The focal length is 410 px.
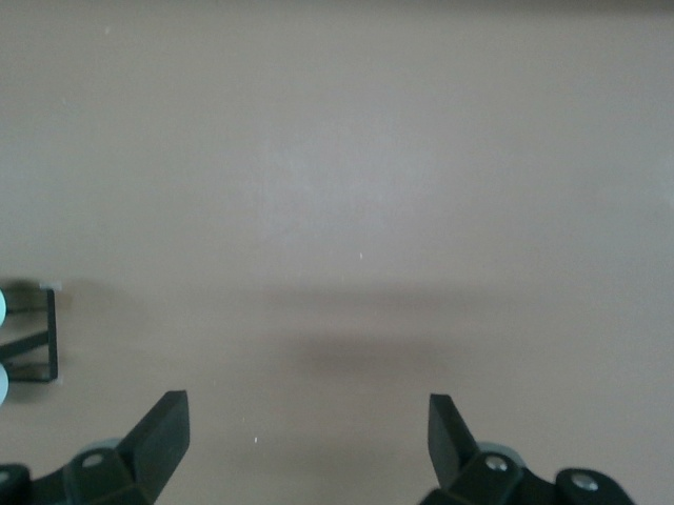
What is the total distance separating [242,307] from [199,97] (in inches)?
11.36

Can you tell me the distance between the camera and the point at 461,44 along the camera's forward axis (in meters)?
0.53

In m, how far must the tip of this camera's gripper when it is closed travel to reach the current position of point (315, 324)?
0.40

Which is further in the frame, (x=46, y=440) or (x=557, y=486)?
(x=46, y=440)

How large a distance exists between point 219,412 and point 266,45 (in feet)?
1.66

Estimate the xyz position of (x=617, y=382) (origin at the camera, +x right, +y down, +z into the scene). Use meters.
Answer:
(0.383, 0.177, 0.555)

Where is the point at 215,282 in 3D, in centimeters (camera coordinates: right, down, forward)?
(-17.0, 3.9, 55.7)

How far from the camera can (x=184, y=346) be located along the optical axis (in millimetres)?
565

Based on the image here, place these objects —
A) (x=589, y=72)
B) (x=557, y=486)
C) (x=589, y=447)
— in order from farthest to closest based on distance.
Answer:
(x=589, y=447) > (x=589, y=72) > (x=557, y=486)

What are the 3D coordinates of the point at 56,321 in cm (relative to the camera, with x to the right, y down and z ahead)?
(-39.8, 9.5, 56.6)

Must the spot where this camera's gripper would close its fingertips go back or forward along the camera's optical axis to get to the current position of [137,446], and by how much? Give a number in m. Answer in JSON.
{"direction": "back", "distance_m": 0.051}

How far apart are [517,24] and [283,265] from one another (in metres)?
0.44

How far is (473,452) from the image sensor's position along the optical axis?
0.11 m

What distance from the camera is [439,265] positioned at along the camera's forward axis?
0.55 metres

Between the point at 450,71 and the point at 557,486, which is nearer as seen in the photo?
the point at 557,486

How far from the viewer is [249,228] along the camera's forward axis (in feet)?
1.81

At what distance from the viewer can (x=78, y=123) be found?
0.55 m

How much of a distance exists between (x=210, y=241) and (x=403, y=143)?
29.1 cm

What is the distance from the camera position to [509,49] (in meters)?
0.53

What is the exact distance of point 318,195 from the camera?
54.6 centimetres

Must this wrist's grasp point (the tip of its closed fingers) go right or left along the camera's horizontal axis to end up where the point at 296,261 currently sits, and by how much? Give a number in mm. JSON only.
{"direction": "left", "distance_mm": 48}

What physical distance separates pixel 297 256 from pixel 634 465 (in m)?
0.55

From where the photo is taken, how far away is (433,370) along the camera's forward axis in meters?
0.56

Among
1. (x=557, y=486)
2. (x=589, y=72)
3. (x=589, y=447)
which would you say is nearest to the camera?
(x=557, y=486)

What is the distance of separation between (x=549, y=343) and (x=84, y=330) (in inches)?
25.36

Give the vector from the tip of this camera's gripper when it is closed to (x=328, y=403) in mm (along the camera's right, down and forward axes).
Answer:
(-5, 148, 403)

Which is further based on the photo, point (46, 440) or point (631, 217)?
point (46, 440)
